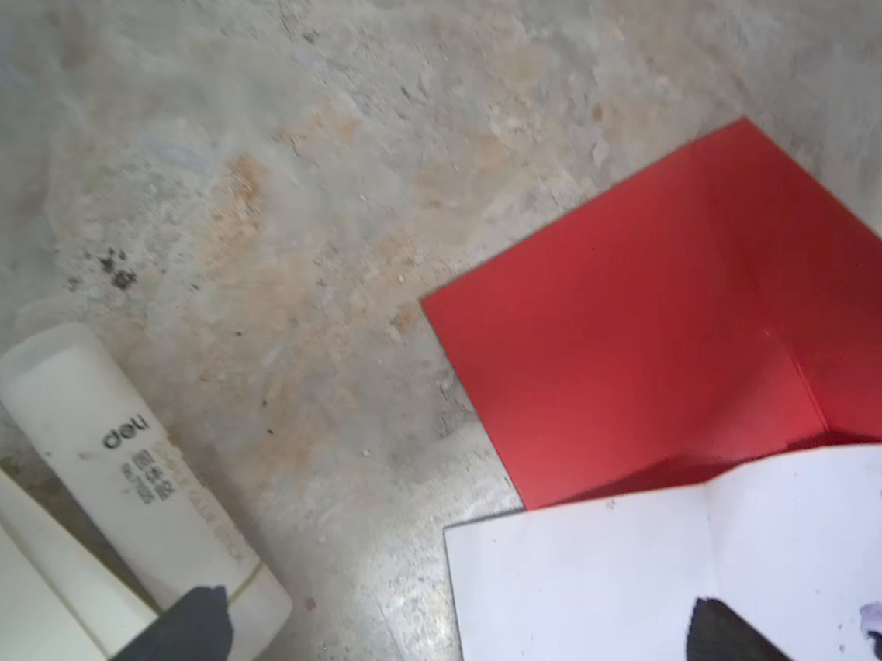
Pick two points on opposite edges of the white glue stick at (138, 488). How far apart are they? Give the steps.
Real size: about 9.7 cm
Opposite edges: (26, 340), (261, 650)
Apparent size = sqrt((261 - 26)^2 + (650 - 340)^2) = 389 px
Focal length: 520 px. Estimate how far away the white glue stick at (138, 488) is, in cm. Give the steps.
Depth = focal length * real size / apparent size = 520 * 9.7 / 389 = 13.0 cm
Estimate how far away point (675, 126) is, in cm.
18.2
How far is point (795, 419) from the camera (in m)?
0.190
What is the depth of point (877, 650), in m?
0.118
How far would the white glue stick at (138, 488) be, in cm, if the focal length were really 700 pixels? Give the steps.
Depth = focal length * real size / apparent size = 700 * 9.7 / 389 = 17.5 cm
